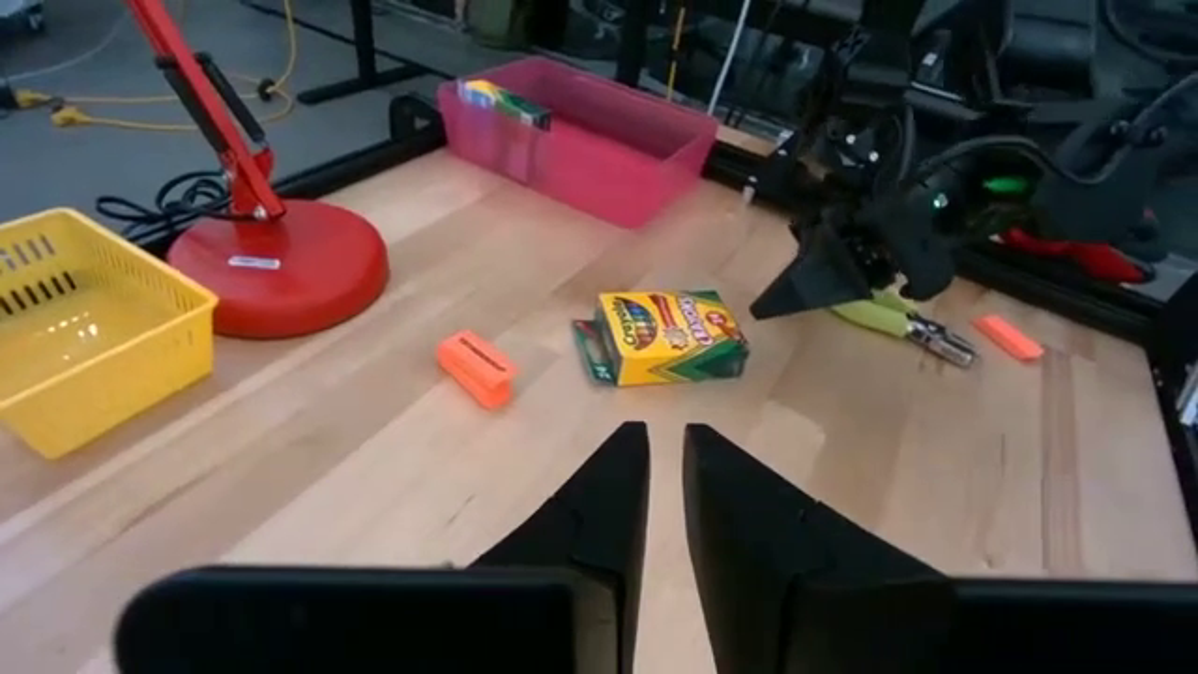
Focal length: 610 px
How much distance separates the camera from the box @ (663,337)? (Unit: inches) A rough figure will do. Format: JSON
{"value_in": 17}

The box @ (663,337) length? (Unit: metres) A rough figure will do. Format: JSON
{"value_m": 0.12}

